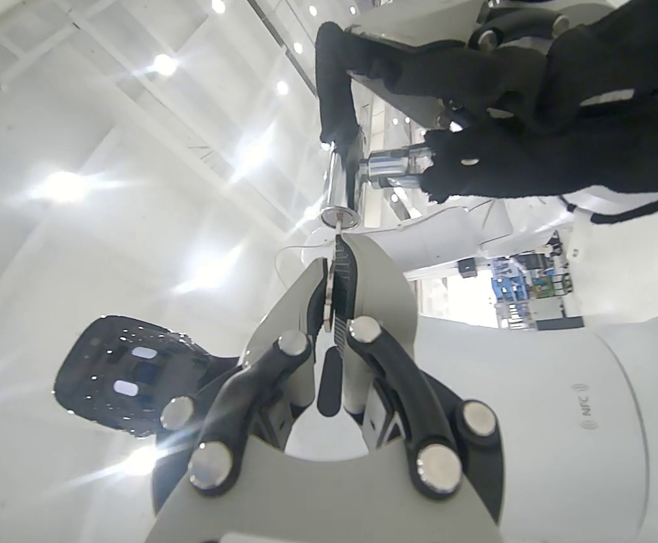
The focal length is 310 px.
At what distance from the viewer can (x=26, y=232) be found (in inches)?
95.37

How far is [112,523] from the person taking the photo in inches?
101.34

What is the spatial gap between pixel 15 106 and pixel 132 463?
3386 mm

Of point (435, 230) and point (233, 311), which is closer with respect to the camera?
point (435, 230)

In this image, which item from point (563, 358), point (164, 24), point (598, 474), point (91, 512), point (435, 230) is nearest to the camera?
point (598, 474)

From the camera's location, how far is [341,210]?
0.134 meters

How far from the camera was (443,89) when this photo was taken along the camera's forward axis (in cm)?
11.0

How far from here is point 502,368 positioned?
12.66 inches

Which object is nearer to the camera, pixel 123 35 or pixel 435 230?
pixel 435 230

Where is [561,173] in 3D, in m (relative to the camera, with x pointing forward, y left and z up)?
(0.117, -0.088, 0.037)

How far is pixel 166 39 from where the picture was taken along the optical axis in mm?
3277

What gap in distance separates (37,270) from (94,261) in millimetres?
438

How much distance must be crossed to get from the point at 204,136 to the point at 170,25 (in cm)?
136.5

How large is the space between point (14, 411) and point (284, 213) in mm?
3383

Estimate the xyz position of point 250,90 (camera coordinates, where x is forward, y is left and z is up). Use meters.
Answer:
(4.037, 1.063, 2.470)

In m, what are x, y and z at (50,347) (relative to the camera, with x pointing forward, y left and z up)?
(2.426, 2.347, -0.653)

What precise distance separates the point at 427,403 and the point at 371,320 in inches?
1.08

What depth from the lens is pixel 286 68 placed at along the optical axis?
14.859 ft

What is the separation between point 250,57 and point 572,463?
5.095 metres

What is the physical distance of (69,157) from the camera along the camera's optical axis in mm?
2649

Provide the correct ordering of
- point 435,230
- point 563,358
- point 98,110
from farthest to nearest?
point 98,110, point 435,230, point 563,358

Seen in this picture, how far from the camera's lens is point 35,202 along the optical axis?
8.084ft

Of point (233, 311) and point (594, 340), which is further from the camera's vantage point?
point (233, 311)
